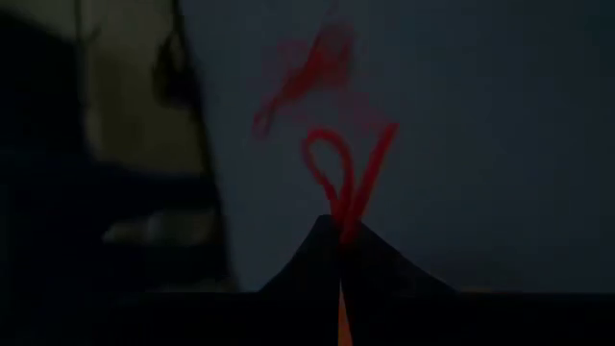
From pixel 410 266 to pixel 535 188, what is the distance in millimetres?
217

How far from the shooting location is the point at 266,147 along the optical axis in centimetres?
34.9

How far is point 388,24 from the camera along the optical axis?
0.29 metres

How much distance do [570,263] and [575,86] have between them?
0.13 metres

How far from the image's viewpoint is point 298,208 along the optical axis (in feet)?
1.06

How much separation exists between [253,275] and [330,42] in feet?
0.85

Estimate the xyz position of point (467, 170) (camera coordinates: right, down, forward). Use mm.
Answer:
(128, -4, 252)

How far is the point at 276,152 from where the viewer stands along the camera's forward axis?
343 mm

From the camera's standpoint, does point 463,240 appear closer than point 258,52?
Yes

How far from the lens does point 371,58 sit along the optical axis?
301 millimetres

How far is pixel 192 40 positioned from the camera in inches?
16.81

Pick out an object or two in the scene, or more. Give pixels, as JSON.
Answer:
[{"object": "red rubber band", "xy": [338, 178]}]

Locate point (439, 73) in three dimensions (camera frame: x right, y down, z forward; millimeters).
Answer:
(112, -88, 269)

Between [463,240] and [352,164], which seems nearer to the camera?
[463,240]

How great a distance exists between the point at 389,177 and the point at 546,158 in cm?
11.6

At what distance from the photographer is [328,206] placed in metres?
0.31

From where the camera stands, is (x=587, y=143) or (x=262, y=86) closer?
(x=587, y=143)

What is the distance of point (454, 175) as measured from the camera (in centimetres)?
25.7
